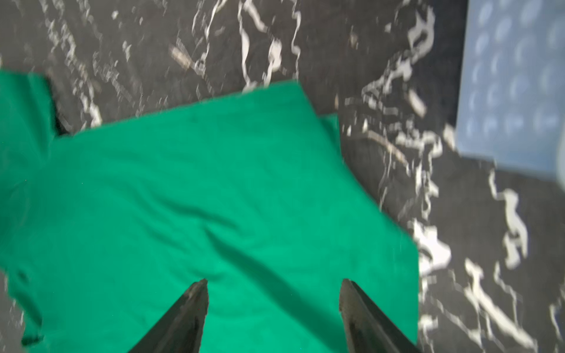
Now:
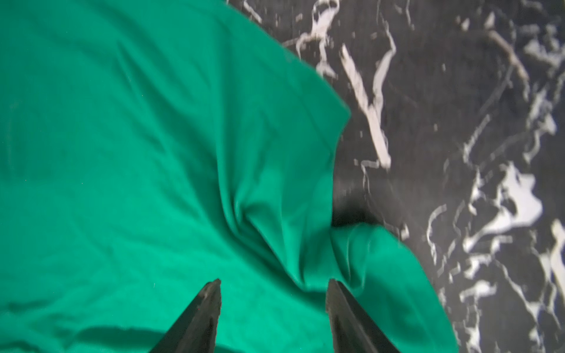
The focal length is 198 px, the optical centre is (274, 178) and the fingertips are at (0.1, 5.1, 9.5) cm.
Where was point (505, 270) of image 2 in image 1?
[440, 305]
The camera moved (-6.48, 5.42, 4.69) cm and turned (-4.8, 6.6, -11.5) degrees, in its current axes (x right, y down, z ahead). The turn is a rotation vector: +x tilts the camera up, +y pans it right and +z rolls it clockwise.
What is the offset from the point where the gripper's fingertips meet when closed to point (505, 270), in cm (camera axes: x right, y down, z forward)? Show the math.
Match in image 1: (440, 305)
Lens distortion: small
Corrected for the turn = (440, 305) rotated by (4.8, -6.6, 11.5) degrees = (375, 299)
Parallax in x = 375 - 505 = -130 px
Pixels from centre = 375 - 274 = 101 px
Depth = (focal length * move right - pixels from centre * move ahead) / parallax = (198 * (-6.48) - 101 * 4.69) / (-130) = (-1283.04 - 473.69) / (-130) = -1756.73 / (-130) = 13.5 cm
Right of the camera ≈ 15.8 cm
Down from the camera ≈ 5.8 cm
From the fingertips = (right, down, depth) - fingertips = (15.8, 5.8, 13.5) - (0.1, 5.1, 9.5) = (15.7, 0.7, 4.0) cm
If I closed now, would that point be between the fingertips? no
